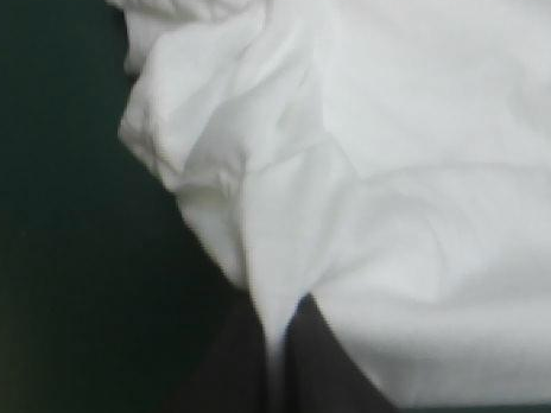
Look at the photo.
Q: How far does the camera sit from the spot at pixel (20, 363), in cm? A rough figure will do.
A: 24 cm.
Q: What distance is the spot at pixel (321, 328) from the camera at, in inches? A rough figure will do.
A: 4 in.
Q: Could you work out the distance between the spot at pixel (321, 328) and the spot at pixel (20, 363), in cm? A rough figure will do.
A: 19 cm.
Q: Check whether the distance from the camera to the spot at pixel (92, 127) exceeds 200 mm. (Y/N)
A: Y.
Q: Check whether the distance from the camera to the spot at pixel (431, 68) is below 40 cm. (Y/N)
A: Y.
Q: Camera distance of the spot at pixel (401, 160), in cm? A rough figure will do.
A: 24 cm.
